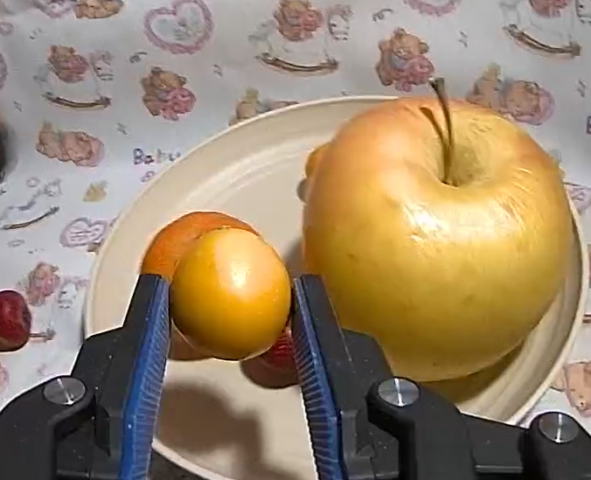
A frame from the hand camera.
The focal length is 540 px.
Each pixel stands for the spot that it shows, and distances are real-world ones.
distance between the spot at pixel (x=153, y=378) and the spot at pixel (x=287, y=413):
0.102 meters
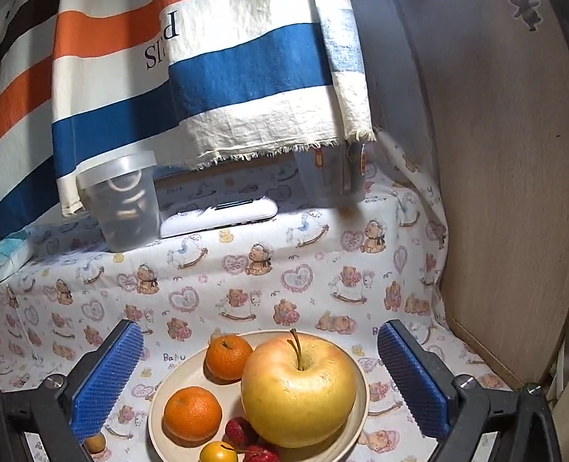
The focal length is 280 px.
distance between the spot at pixel (x=267, y=302) and the spot at pixel (x=458, y=221):
0.241 meters
